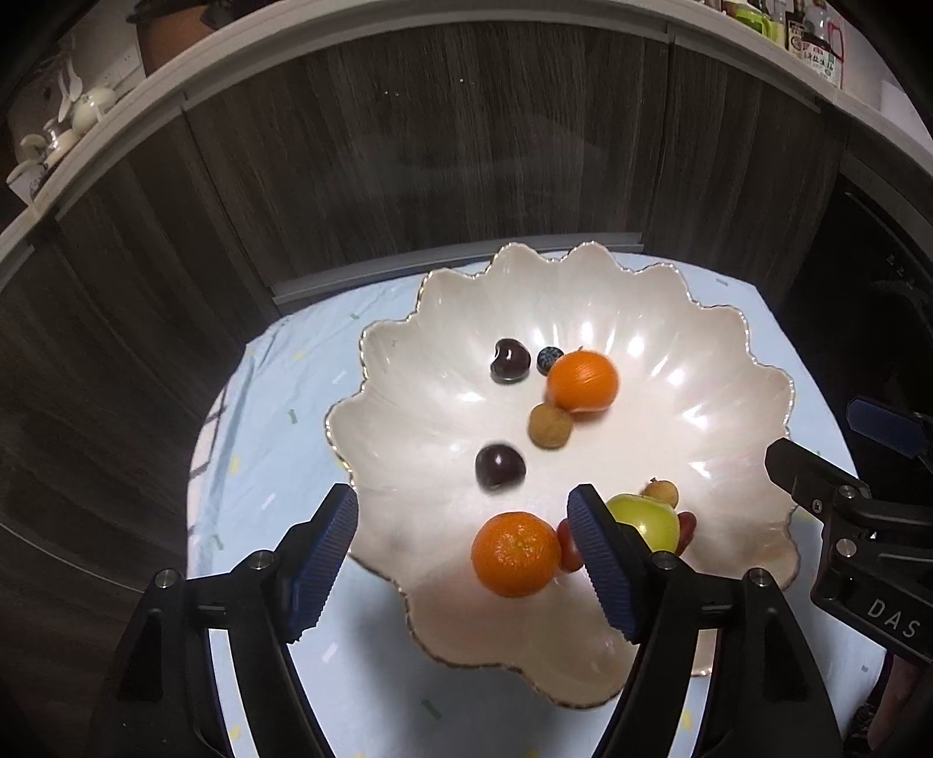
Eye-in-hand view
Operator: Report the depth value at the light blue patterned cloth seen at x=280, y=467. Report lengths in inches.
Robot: Maybe 9.4 in.
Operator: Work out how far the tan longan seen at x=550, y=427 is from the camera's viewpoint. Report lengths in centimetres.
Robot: Depth: 21.5 cm.
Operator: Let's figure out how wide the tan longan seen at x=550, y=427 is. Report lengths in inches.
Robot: 1.1 in
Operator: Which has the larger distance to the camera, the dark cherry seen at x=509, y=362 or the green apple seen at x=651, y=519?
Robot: That's the dark cherry.
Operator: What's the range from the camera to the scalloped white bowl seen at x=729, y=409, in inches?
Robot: Roughly 8.0 in.
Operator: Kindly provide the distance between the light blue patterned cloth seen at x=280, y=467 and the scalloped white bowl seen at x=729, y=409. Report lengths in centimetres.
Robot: My estimate is 33.0 cm.
